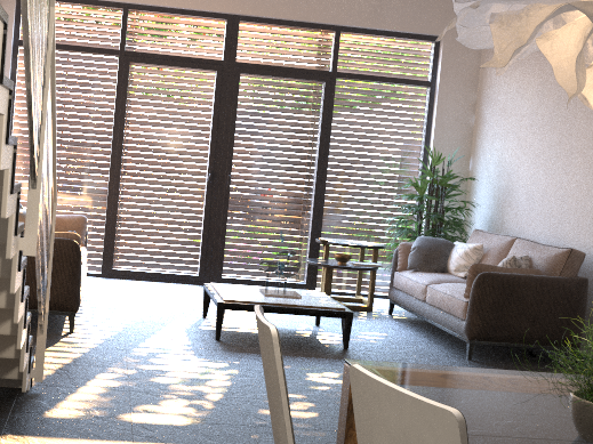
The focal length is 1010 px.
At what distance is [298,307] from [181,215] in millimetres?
3485

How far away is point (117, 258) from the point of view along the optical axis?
10760 millimetres

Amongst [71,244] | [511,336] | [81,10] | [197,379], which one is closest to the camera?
[197,379]

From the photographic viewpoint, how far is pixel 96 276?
10.7 m

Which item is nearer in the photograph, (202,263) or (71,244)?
(71,244)

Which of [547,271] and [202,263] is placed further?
[202,263]

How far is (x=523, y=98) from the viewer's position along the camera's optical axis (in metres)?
9.95

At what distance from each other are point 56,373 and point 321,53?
6037 mm

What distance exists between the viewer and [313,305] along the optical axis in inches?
306

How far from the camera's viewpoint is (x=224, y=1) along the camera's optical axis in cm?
1061

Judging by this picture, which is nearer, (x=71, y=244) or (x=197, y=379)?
(x=197, y=379)

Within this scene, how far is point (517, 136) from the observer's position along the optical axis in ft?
32.9

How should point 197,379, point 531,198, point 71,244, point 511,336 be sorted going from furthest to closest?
point 531,198
point 511,336
point 71,244
point 197,379

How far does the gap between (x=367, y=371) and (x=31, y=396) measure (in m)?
3.54

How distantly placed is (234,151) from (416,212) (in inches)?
82.0

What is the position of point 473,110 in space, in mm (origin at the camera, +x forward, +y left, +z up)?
(11194, -1916, 1218)

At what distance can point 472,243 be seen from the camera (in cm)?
969

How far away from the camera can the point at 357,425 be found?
2.27 m

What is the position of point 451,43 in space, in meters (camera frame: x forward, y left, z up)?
(11.09, -1.67, 1.92)

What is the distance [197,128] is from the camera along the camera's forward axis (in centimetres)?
1082

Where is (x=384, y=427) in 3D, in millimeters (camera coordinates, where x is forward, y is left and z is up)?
(2122, -182, -428)

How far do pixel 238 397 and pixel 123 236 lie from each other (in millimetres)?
5264

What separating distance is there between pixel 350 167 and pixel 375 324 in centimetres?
248
